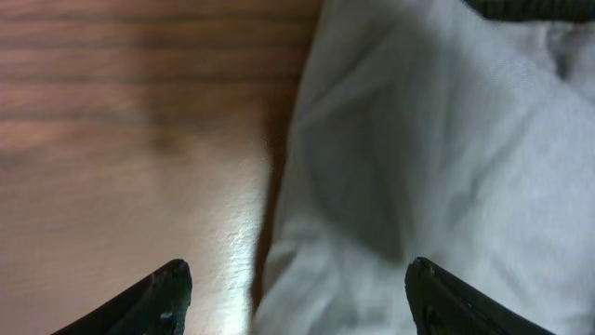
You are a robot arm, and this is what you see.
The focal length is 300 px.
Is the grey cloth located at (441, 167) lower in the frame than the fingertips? no
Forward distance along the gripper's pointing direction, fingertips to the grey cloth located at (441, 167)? 7.3 cm
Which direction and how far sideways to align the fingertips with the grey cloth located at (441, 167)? right by 7.6 cm
